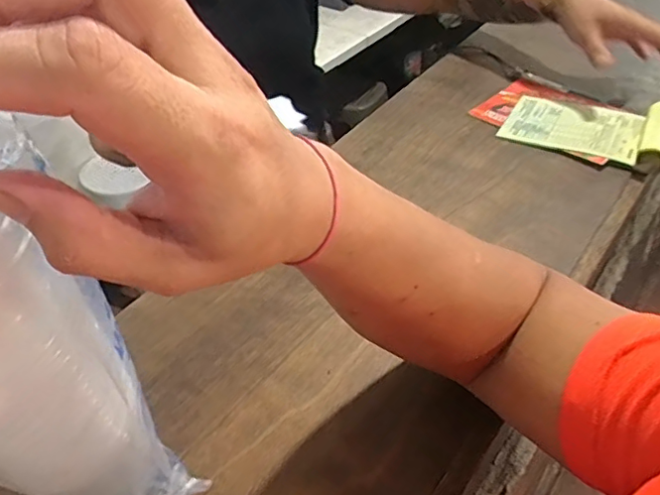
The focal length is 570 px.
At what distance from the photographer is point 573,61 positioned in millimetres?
771

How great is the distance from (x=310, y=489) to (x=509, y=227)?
315 millimetres

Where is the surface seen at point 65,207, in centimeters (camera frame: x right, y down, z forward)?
(-7.7, -1.1, 16.3)

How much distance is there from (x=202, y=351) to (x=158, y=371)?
0.126ft

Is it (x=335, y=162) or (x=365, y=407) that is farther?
(x=365, y=407)

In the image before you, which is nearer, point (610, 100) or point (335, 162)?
point (335, 162)

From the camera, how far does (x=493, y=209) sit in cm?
57.6

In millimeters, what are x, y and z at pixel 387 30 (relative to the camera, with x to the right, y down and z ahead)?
(182, -687, 1794)

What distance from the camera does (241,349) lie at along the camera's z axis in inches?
18.52

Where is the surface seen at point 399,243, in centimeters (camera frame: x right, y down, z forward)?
(3.4, -0.2, 27.9)

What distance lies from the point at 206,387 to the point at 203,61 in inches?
13.07

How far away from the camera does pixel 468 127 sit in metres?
0.689

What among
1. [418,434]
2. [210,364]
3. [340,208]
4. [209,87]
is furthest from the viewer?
[210,364]

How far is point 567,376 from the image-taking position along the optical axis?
0.318m

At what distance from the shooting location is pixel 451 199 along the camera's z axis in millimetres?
589

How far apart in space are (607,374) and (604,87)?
54.3 cm

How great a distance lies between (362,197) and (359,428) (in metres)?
0.208

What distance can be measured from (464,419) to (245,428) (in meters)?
0.158

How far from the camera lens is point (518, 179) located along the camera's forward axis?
0.614 m

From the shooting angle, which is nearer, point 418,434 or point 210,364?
point 418,434

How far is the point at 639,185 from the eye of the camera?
0.600 metres

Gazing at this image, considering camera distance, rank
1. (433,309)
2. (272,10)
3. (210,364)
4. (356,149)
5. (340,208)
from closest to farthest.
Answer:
(340,208), (433,309), (210,364), (356,149), (272,10)

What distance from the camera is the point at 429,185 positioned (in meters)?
0.606
